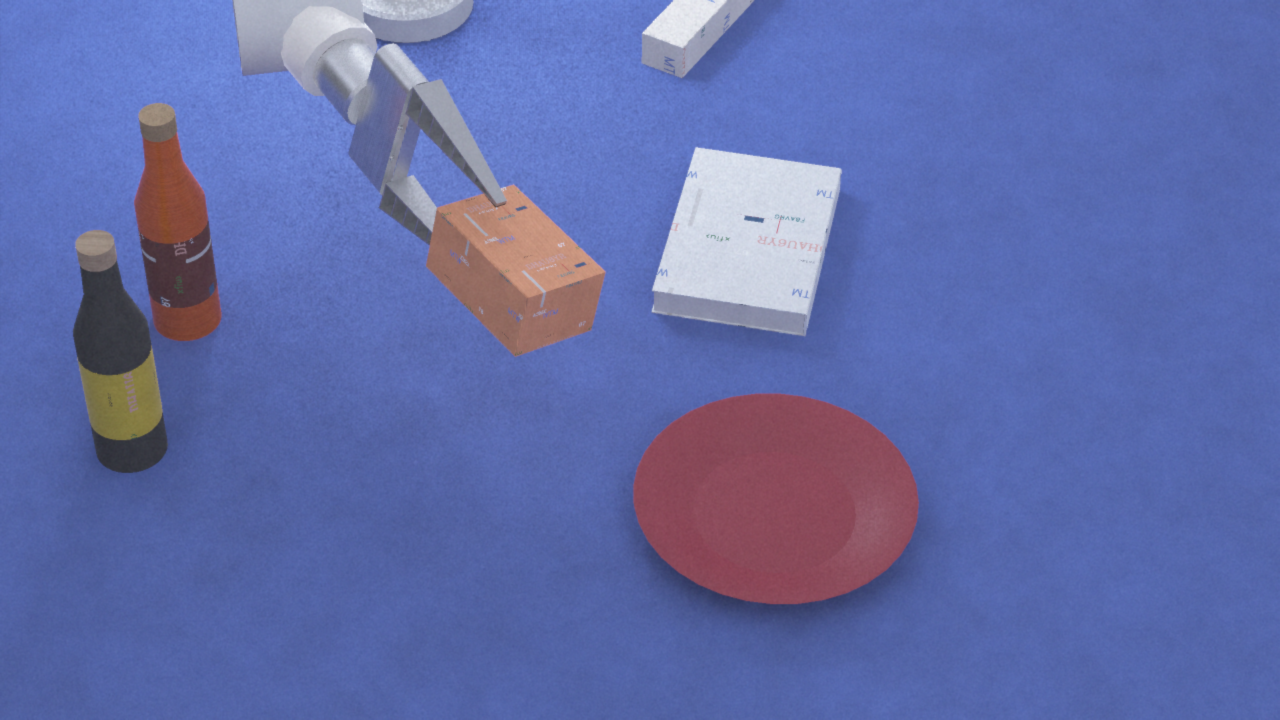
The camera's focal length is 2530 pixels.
**Give me the direct distance from the box at pixel column 515, row 270 to the bottle at pixel column 174, row 234.
Options: 32 cm | 19 cm | 12 cm | 54 cm**
32 cm

**Can you estimate how wide the box at pixel column 515, row 270 actually is?
Options: 10 cm | 3 cm | 5 cm**
10 cm

**will need to grip the book, how wide is it
Options: 4 cm | 6 cm | 14 cm | 9 cm**
14 cm

**How long do you think the box at pixel column 515, row 270 is?
Options: 7 cm | 15 cm | 10 cm**
15 cm

**Wider than 3 cm? I mean the bottle at pixel column 174, row 234.
Options: No | Yes**
Yes

**How far is the book from me, looking through this camera?
Options: 405 cm | 229 cm | 130 cm**
229 cm

